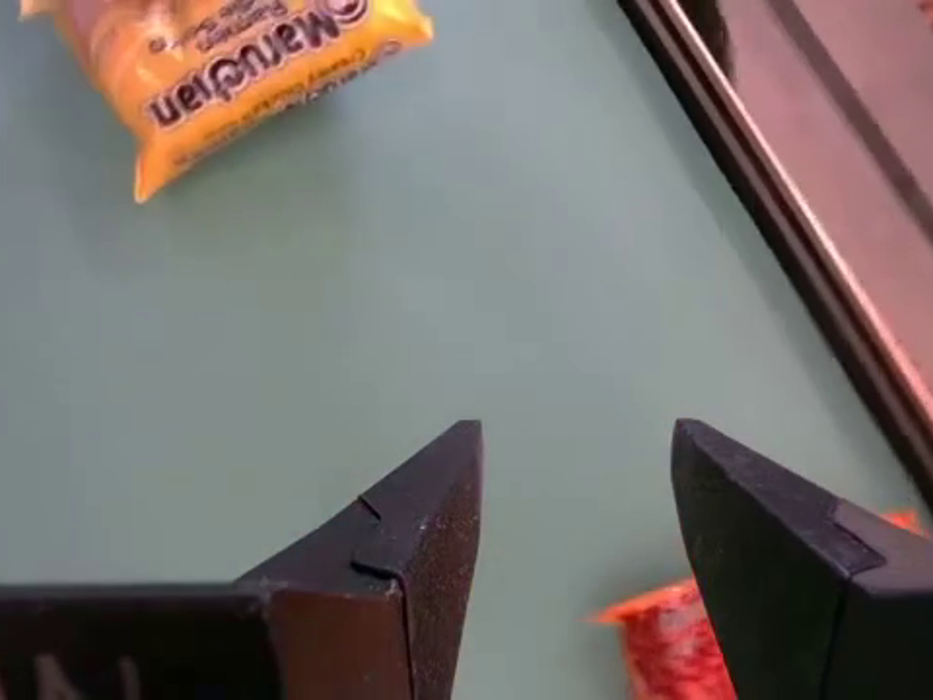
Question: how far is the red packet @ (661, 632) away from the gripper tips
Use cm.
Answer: approx 17.2 centimetres

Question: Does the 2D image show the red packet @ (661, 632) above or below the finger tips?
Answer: below

